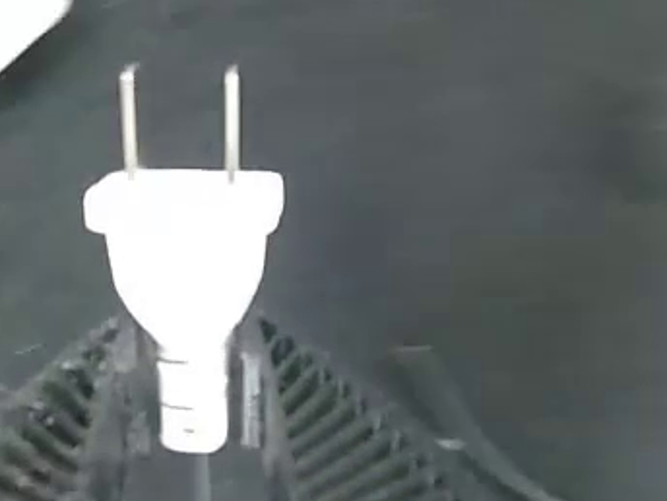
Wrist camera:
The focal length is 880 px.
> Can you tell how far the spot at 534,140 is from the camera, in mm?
about 237 mm
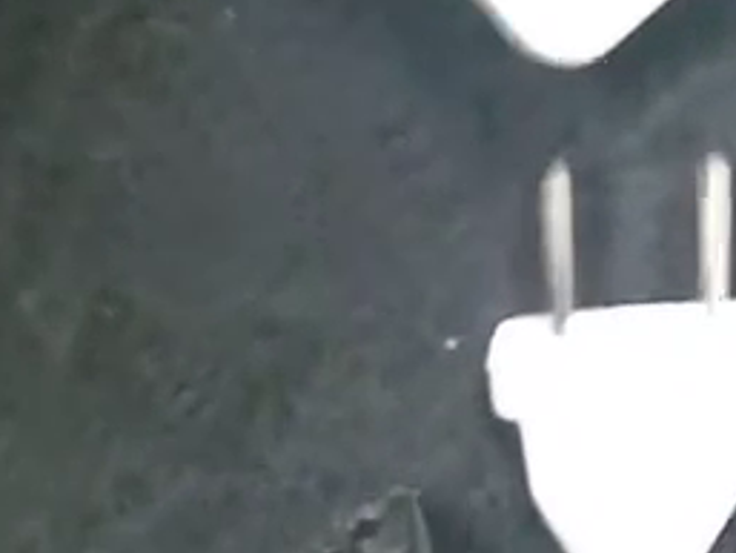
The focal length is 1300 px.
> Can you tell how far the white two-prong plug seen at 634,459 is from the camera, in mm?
about 108 mm
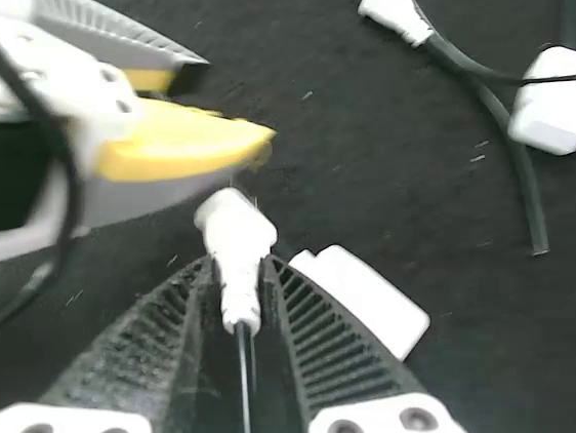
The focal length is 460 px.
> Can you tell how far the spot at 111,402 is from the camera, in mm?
about 79 mm
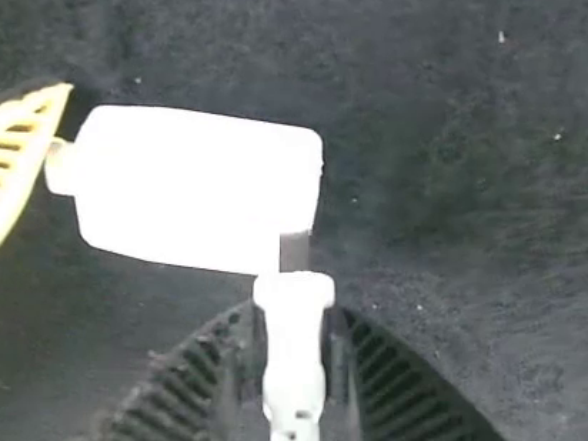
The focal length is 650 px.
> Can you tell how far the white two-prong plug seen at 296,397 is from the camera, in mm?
about 121 mm
